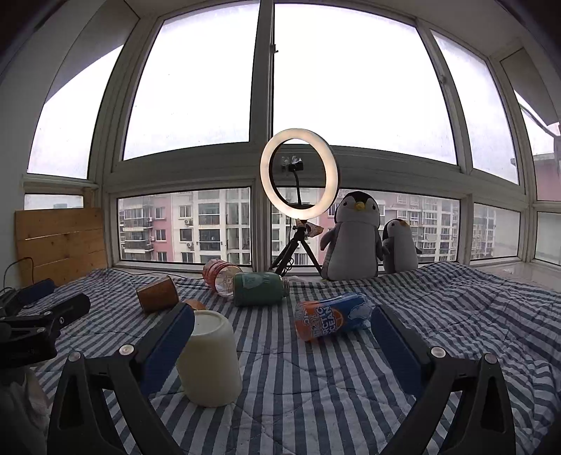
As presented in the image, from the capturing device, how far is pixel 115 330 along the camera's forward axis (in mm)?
296

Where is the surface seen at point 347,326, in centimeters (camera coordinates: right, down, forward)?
(11.0, 13.9, 33.3)

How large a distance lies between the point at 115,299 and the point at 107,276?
0.242 metres

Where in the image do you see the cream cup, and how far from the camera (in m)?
[210,360], 0.179 m

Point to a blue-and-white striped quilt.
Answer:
[316, 385]

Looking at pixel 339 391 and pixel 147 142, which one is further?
pixel 147 142

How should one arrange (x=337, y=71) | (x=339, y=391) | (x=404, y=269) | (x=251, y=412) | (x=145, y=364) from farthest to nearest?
(x=337, y=71)
(x=404, y=269)
(x=339, y=391)
(x=251, y=412)
(x=145, y=364)

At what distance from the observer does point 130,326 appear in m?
0.326

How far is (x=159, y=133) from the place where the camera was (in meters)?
0.702

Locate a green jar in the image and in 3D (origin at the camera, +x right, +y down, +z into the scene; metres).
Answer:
[257,288], at (-0.051, 0.099, 0.461)

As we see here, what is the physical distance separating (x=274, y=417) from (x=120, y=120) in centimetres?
115.8

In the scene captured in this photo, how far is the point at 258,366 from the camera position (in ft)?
0.867

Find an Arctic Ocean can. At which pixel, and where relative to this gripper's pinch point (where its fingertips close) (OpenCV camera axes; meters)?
(333, 317), offset (0.081, 0.082, 0.194)

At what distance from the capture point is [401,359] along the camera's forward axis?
0.071m

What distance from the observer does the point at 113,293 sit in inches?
18.16

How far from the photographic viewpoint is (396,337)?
7.8cm

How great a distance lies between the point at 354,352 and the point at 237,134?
29.37 inches

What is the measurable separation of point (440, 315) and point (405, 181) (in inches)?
20.62

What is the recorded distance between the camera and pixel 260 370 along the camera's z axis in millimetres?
256

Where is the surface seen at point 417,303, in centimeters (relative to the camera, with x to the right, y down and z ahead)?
(32.4, 14.4, 42.8)

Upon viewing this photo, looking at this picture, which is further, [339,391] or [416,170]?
[416,170]
